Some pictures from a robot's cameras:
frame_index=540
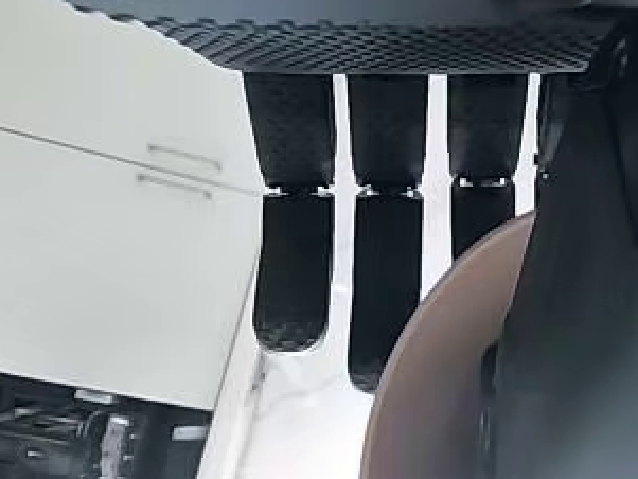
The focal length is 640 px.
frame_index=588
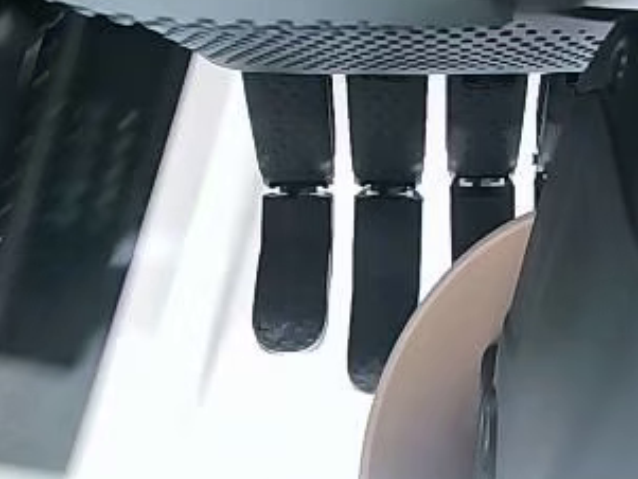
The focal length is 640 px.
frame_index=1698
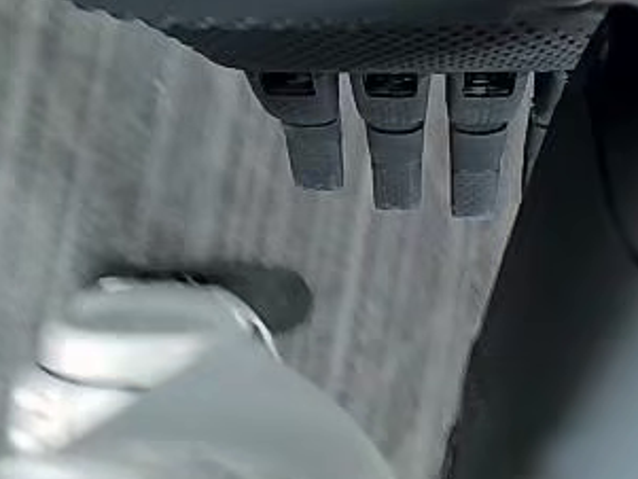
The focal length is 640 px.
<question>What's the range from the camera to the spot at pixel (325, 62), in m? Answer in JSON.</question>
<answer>{"result_m": 0.101}</answer>
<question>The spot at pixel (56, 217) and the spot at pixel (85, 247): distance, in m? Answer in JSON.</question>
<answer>{"result_m": 0.034}</answer>
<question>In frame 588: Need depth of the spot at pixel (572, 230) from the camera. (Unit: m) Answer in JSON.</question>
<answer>{"result_m": 0.062}</answer>
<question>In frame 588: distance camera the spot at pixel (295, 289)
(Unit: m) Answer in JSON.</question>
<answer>{"result_m": 0.151}</answer>
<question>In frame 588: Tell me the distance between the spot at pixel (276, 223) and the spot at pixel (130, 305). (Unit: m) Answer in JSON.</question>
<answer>{"result_m": 0.492}</answer>
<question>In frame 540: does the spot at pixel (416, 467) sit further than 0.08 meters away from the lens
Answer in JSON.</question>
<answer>{"result": true}</answer>
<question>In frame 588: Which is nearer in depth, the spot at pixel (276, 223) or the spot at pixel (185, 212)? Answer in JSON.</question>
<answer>{"result": "spot at pixel (276, 223)"}</answer>
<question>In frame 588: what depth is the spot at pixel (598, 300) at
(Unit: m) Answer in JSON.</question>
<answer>{"result_m": 0.059}</answer>
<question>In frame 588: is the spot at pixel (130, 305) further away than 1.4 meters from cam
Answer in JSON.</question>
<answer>{"result": false}</answer>
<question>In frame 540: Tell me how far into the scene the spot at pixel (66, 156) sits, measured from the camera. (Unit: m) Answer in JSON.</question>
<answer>{"result_m": 1.225}</answer>
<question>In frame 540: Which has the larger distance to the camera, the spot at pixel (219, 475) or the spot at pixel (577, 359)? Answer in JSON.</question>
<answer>{"result": "spot at pixel (219, 475)"}</answer>
